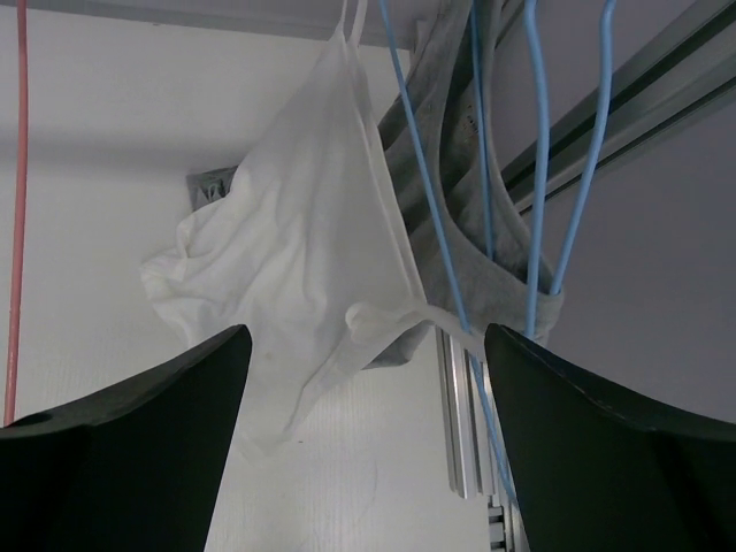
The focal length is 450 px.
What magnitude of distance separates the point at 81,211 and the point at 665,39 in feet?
1.827

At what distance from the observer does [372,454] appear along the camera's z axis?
52.3cm

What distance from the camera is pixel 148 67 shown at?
55.4 centimetres

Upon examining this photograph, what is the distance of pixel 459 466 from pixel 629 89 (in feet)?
1.367

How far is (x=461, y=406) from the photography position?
1.713 ft

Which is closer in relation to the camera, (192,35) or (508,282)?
(508,282)

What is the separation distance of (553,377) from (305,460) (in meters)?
0.463

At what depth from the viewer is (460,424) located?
20.37 inches

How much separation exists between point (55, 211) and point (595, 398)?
0.584 meters

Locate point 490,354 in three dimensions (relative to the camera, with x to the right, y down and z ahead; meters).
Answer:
(0.039, 0.024, 0.145)

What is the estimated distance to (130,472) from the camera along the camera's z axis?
0.077 metres

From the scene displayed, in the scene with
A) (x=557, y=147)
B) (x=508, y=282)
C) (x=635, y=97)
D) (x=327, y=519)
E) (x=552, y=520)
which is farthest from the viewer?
(x=327, y=519)

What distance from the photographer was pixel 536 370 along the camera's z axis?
104mm

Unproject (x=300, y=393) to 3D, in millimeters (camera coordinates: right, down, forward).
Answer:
(-79, 130, 518)

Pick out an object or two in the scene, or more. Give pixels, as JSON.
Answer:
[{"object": "light-blue wire hanger", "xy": [424, 173]}]

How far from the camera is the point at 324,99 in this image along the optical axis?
36.7 cm

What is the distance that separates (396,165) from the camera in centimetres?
39.7

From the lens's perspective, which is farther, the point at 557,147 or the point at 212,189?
the point at 212,189
